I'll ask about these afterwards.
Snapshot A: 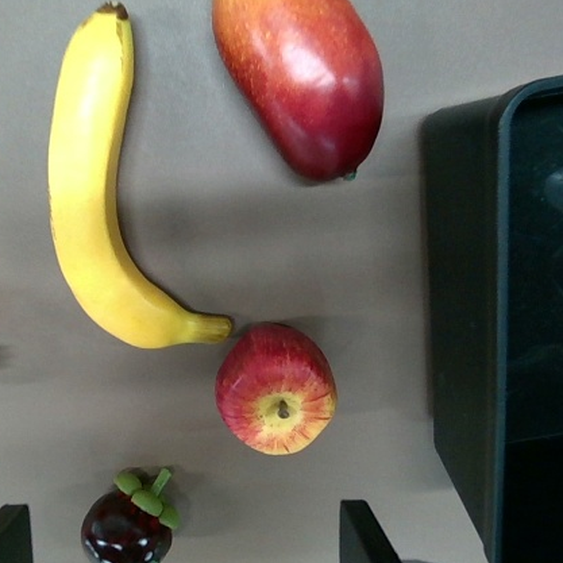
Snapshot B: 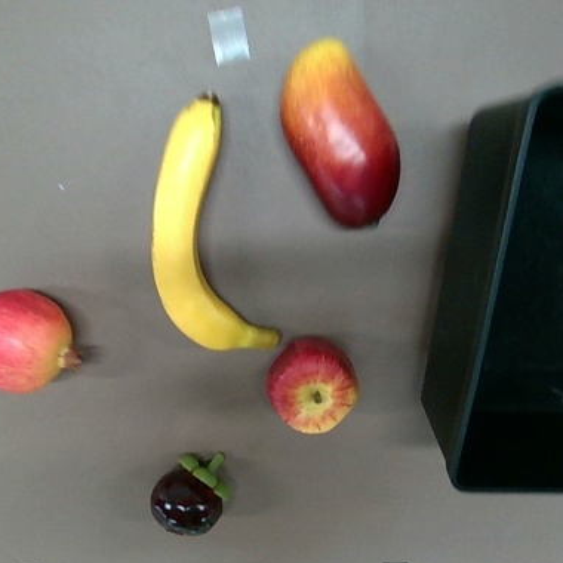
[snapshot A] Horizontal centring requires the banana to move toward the right.
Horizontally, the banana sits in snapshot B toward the left.
